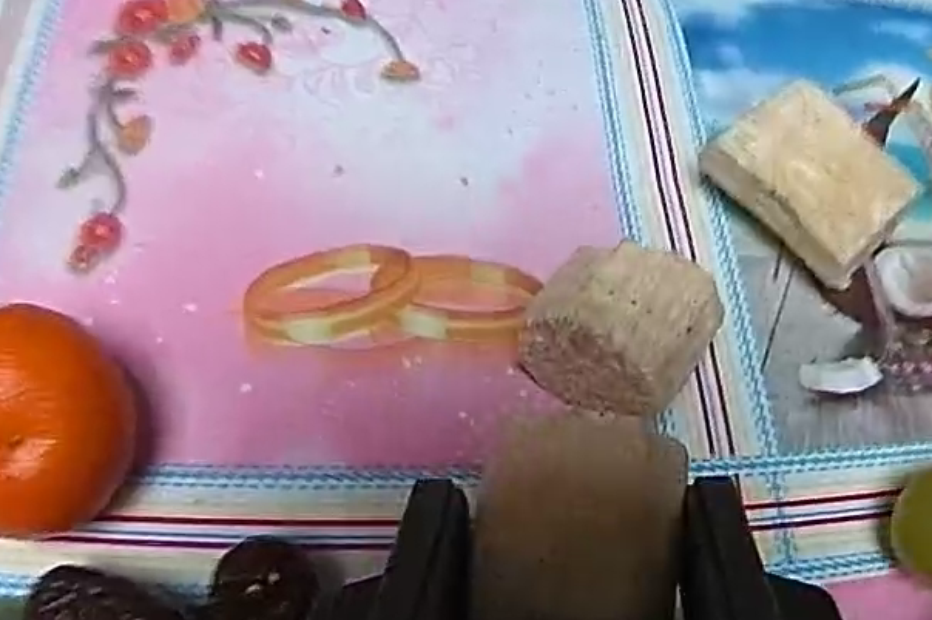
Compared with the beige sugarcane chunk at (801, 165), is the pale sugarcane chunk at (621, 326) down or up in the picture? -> down
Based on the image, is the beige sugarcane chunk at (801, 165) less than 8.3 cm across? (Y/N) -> Y
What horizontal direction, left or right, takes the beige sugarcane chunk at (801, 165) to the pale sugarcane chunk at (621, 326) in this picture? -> left
